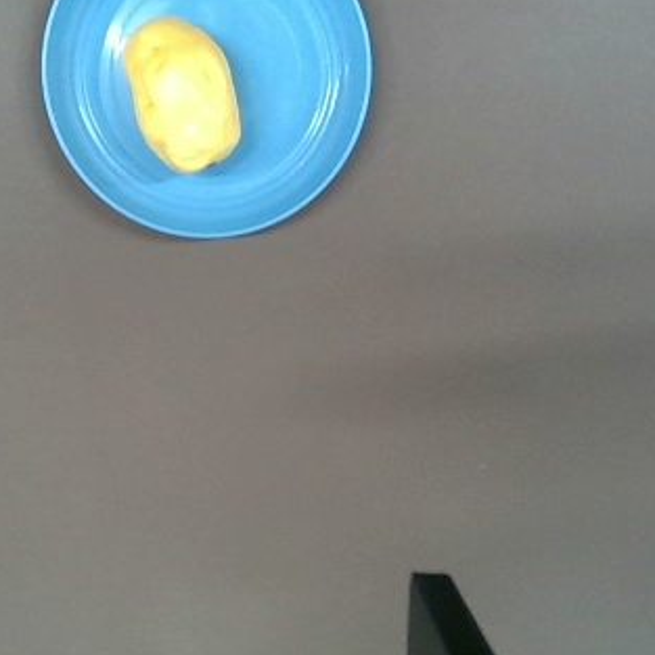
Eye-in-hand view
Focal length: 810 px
Operator: Which is smaller in real life, the blue plate seen at (298, 21) or the potato?
1) the potato 2) the blue plate
Robot: 1)
Operator: Taking the potato as the reference point, is the blue plate seen at (298, 21) to the right or to the left in the picture?
1) right 2) left
Robot: 1)
